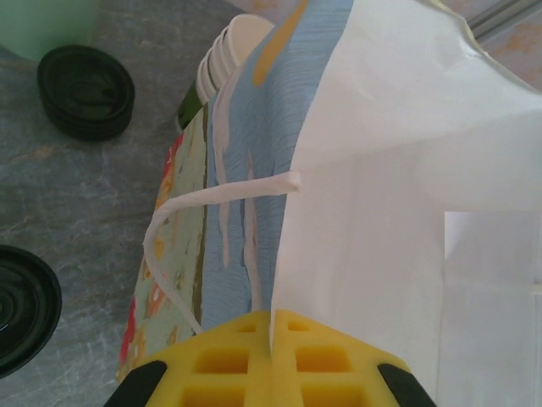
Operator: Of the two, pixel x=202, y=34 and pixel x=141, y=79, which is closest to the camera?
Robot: pixel x=141, y=79
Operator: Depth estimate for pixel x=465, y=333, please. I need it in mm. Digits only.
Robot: 281
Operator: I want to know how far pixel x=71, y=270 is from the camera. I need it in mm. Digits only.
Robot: 345
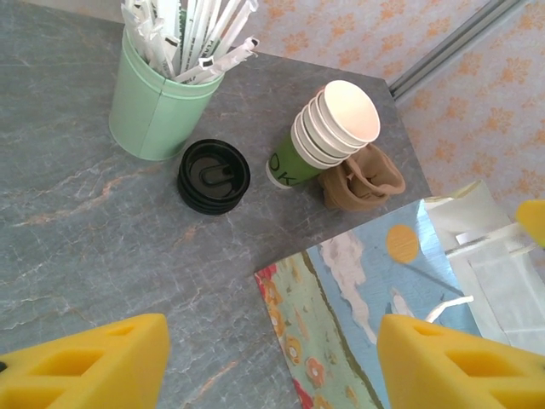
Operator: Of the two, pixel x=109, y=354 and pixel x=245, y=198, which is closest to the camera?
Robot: pixel x=109, y=354
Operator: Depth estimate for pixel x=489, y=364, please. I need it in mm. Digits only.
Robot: 69
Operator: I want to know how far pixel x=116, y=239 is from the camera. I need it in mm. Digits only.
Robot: 390
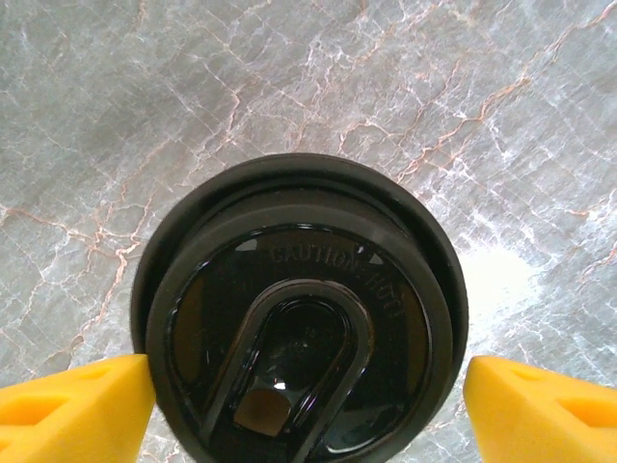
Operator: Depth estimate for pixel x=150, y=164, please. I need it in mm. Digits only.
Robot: 200
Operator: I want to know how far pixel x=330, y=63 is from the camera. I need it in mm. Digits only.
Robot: 193
